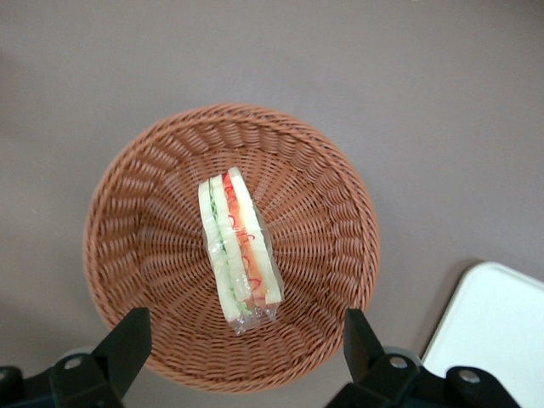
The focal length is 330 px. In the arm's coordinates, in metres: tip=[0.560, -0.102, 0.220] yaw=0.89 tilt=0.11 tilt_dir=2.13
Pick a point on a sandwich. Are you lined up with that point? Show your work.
Sandwich: at (239, 255)
Going straight down, the gripper lands at: (254, 264)
Gap right in the image ≈ -0.013 m
Gap up in the image ≈ 0.006 m
Image right, in the arm's axes = (cos(yaw), sin(yaw)) = (cos(0.89), sin(0.89)) = (0.629, 0.777)
Image up, in the arm's axes = (-sin(yaw), cos(yaw)) = (-0.777, 0.629)
Move = gap right × image right + gap up × image up = -0.013 × (0.629, 0.777) + 0.006 × (-0.777, 0.629) = (-0.013, -0.006) m
Target = tip + move = (0.560, -0.102) + (-0.013, -0.006) = (0.547, -0.108) m
Distance to move = √((-0.013)² + (-0.006)²) = 0.014 m
Lined up (within 0.02 m)? 0.014 < 0.02, so yes
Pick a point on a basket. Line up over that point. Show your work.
Basket: at (127, 213)
Going straight down, the gripper lands at: (254, 264)
Gap right in the image ≈ -0.134 m
Gap up in the image ≈ 0.037 m
Image right, in the arm's axes = (cos(yaw), sin(yaw)) = (cos(0.89), sin(0.89)) = (0.629, 0.777)
Image up, in the arm's axes = (-sin(yaw), cos(yaw)) = (-0.777, 0.629)
Move = gap right × image right + gap up × image up = -0.134 × (0.629, 0.777) + 0.037 × (-0.777, 0.629) = (-0.113, -0.081) m
Target = tip + move = (0.560, -0.102) + (-0.113, -0.081) = (0.447, -0.183) m
Distance to move = √((-0.113)² + (-0.081)²) = 0.139 m
Lined up to begin with (within 0.02 m)? 0.139 ≥ 0.02, so no
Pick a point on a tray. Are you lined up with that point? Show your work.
Tray: at (501, 331)
Going straight down, the gripper lands at: (254, 264)
Gap right in the image ≈ 0.297 m
Gap up in the image ≈ -0.119 m
Image right, in the arm's axes = (cos(yaw), sin(yaw)) = (cos(0.89), sin(0.89)) = (0.629, 0.777)
Image up, in the arm's axes = (-sin(yaw), cos(yaw)) = (-0.777, 0.629)
Move = gap right × image right + gap up × image up = 0.297 × (0.629, 0.777) + (-0.119) × (-0.777, 0.629) = (0.279, 0.156) m
Target = tip + move = (0.560, -0.102) + (0.279, 0.156) = (0.839, 0.054) m
Distance to move = √(0.279² + 0.156²) = 0.320 m
Lined up (within 0.02 m)? 0.320 ≥ 0.02, so no
